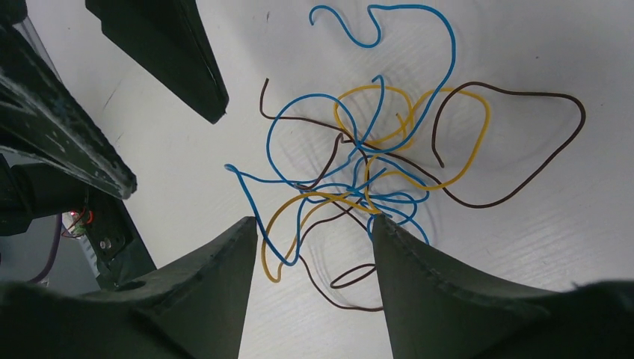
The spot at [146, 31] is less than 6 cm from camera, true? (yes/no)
No.
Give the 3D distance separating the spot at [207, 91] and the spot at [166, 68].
Approximately 2.1 cm.
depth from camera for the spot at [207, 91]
Approximately 14.1 cm.
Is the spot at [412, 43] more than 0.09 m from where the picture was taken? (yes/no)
Yes.
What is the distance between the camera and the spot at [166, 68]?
Approximately 14.1 cm.
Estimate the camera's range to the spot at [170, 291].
Approximately 6.7 cm.
